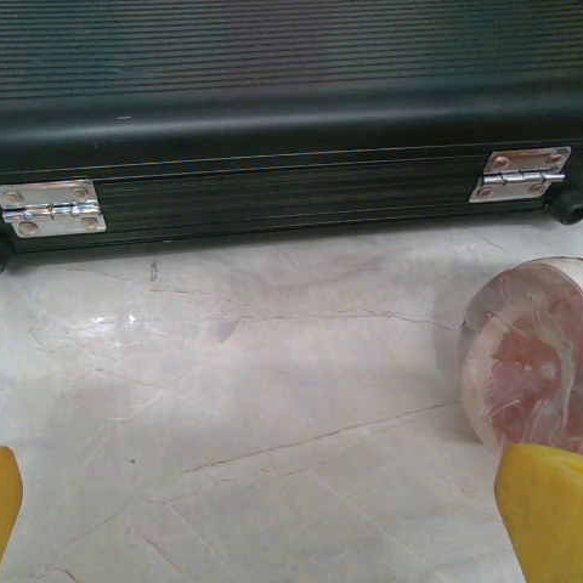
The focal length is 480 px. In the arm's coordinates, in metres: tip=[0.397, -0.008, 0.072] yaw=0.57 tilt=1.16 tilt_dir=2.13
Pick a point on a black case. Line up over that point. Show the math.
Black case: at (213, 118)
Where the gripper would land: (248, 540)
Offset right in the picture: about -0.014 m
Offset up in the picture: about 0.106 m
Picture right, in the arm's axes = (cos(yaw), sin(yaw)) = (cos(0.57), sin(0.57)) = (0.842, 0.540)
Picture up, in the arm's axes = (-sin(yaw), cos(yaw)) = (-0.540, 0.842)
Move = offset right * picture right + offset up * picture up = -0.014 * (0.842, 0.540) + 0.106 * (-0.540, 0.842) = (-0.069, 0.082) m
Goal = tip + move = (0.397, -0.008) + (-0.069, 0.082) = (0.328, 0.074) m
Length of the move = sqrt((-0.069)^2 + 0.082^2) = 0.107 m
Lined up already (within 0.02 m)? 0.107 >= 0.02, so no
